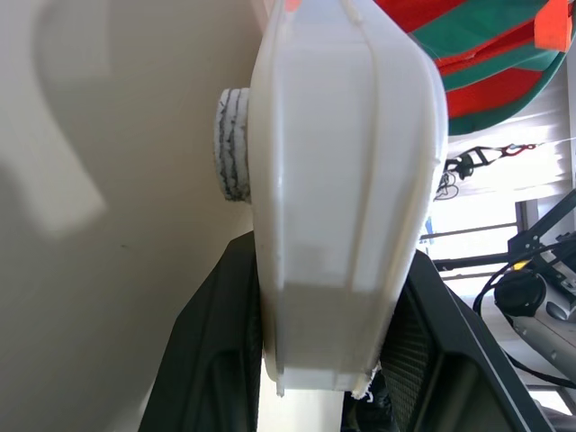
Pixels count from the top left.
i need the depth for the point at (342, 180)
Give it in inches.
2.3 inches
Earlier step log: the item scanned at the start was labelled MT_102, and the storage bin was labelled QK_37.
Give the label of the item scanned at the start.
The item scanned at the start was labelled MT_102.
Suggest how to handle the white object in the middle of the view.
Grip it firmly but gently by its sides.
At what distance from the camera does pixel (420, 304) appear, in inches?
2.5 inches
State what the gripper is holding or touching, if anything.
It appears to be holding a smooth white object between its dark fingers.
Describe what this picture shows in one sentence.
A close-up from a gripper camera shows a white, smooth plastic-looking object between dark gripper fingers, with a pale surface on the left and red and green striped material at the upper right.
